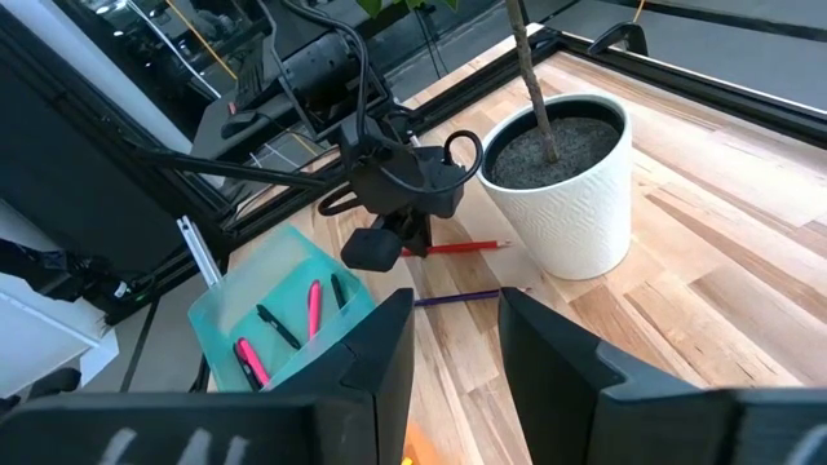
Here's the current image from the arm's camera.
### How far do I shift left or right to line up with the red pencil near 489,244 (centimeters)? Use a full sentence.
Measured sideways from the fingers, the position of the red pencil near 489,244 is 7.0 centimeters right.

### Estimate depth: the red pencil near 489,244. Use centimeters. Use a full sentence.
From the viewpoint of this photo, the red pencil near 489,244 is 50.2 centimeters away.

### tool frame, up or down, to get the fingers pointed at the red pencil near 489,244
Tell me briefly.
Move down.

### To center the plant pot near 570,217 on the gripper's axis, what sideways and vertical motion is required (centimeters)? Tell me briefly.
Move the gripper 10.9 centimeters right and 5.1 centimeters down.

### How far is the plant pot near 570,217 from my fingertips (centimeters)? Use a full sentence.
The distance separating the plant pot near 570,217 from the fingertips is 25.5 centimeters.

